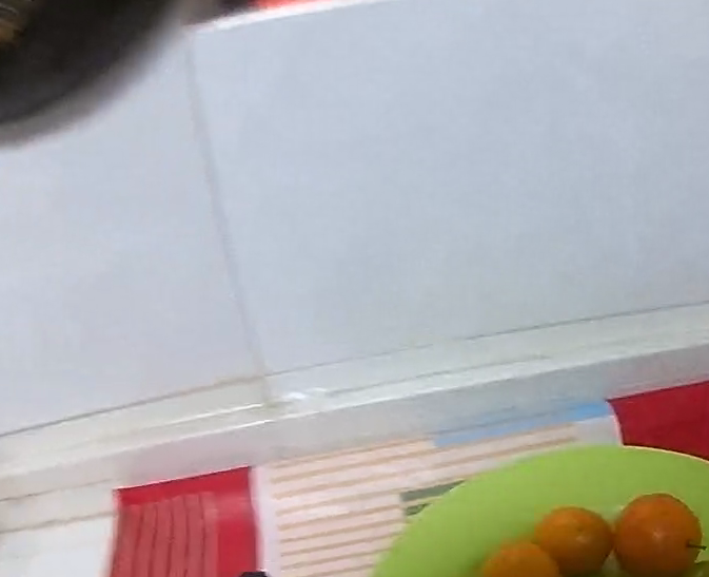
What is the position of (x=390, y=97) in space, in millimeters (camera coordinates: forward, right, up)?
(289, 13, 88)

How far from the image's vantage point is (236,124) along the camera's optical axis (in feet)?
0.950

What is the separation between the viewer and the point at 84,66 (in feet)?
0.848

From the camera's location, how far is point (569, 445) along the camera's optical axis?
1.058 feet

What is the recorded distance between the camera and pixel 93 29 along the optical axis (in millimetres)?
242

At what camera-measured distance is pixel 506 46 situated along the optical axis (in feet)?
0.917

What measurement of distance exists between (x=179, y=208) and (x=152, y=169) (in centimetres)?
2.4

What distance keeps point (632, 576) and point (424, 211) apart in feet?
0.639

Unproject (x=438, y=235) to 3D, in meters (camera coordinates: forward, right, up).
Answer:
(0.319, 0.041, 0.026)

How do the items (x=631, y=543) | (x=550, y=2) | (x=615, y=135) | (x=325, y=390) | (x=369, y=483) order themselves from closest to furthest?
(x=631, y=543) < (x=550, y=2) < (x=615, y=135) < (x=369, y=483) < (x=325, y=390)

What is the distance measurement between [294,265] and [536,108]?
0.139 metres

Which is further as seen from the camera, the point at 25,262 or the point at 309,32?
the point at 25,262

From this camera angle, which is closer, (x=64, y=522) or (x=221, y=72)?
(x=221, y=72)

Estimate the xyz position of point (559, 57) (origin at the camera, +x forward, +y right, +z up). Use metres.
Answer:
(0.282, 0.090, 0.112)

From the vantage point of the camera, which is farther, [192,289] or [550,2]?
[192,289]

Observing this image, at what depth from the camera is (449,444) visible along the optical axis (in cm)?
33.5

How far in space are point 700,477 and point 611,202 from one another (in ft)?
0.485

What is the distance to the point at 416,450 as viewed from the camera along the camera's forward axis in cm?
33.6

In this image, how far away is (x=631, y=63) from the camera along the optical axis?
11.14 inches

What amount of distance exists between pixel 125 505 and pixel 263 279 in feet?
0.489

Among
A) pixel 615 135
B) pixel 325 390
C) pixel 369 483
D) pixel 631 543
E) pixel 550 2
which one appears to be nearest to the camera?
pixel 631 543

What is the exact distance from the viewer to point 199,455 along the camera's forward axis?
34.6 centimetres

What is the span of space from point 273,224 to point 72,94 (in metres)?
0.119
